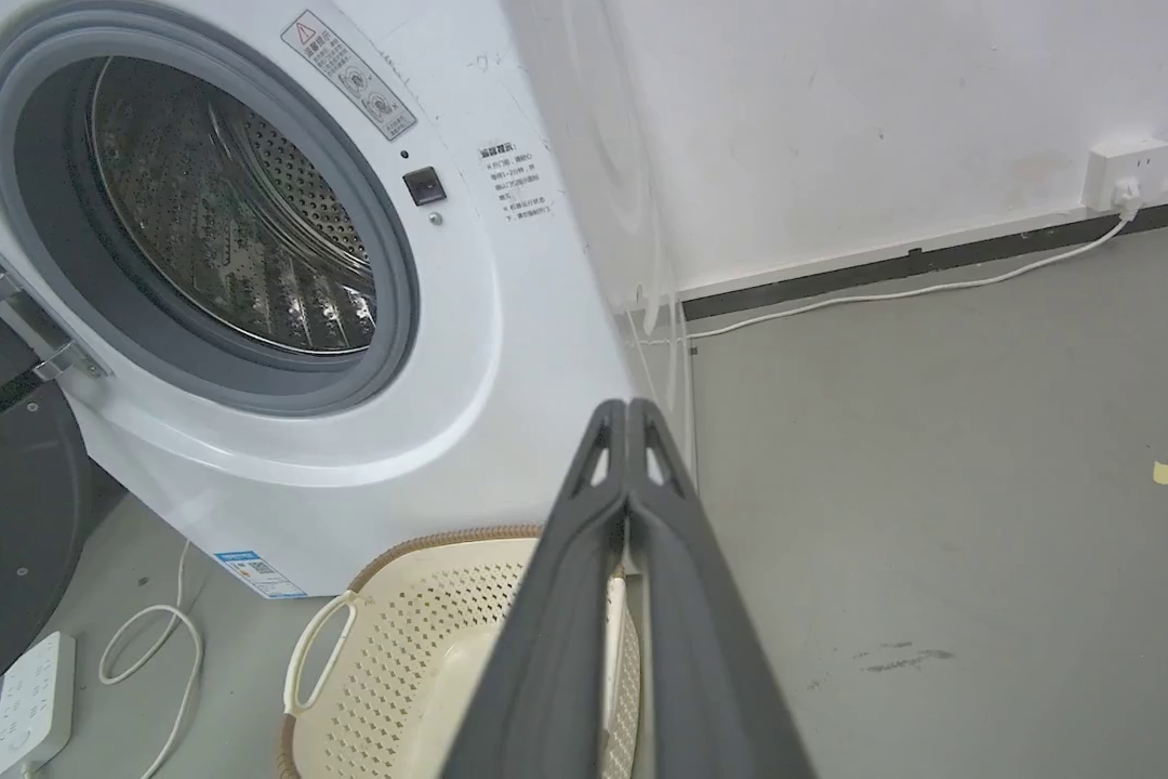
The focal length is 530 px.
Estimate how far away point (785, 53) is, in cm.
71.2
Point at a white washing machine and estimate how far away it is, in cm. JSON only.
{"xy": [306, 196], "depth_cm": 60.9}
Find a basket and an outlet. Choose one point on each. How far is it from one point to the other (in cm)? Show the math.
Basket: pixel (426, 602), depth ≈ 58.7 cm
Outlet: pixel (1123, 160), depth ≈ 72.5 cm
Offset across the image ≈ 109.6 cm
Depth offset = 72.5 - 58.7 = 13.8 cm
Straight-line distance = sqrt(offset across the image^2 + depth offset^2) = sqrt(109.6^2 + 13.8^2) = 110.5 cm
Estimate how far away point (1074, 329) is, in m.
0.71
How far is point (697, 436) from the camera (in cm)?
77.3
